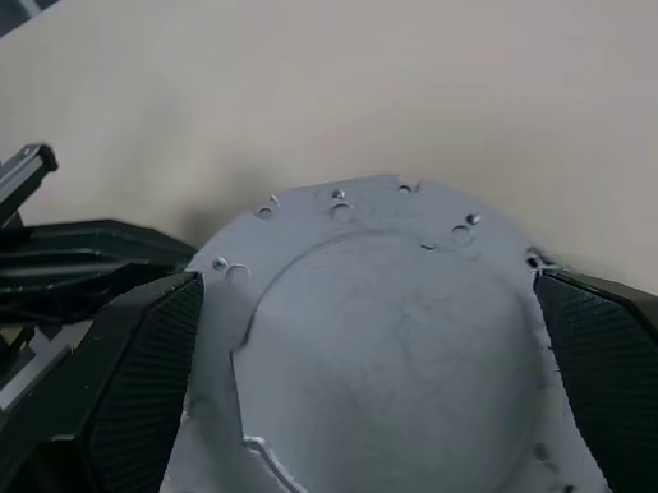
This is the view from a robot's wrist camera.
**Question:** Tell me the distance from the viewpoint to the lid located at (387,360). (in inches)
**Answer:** 3.6in

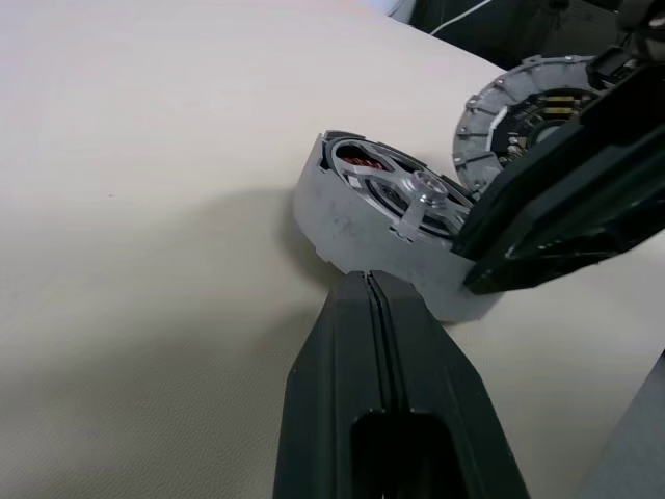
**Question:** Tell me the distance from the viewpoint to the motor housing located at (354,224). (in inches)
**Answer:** 5.1in

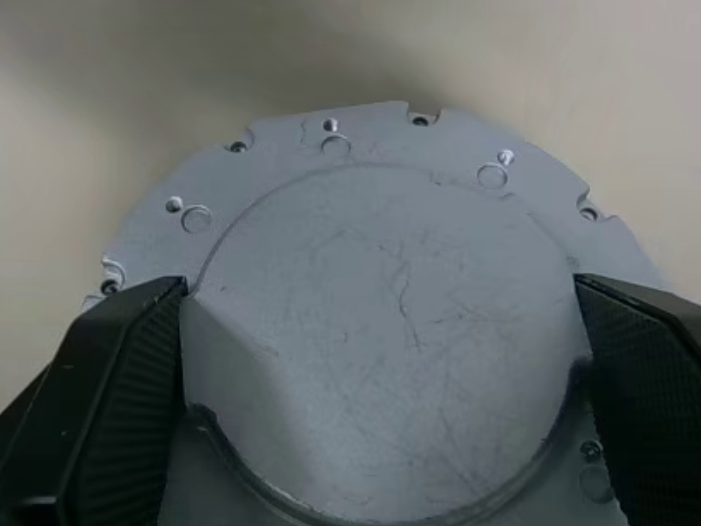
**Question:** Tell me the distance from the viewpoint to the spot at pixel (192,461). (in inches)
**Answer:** 3.5in

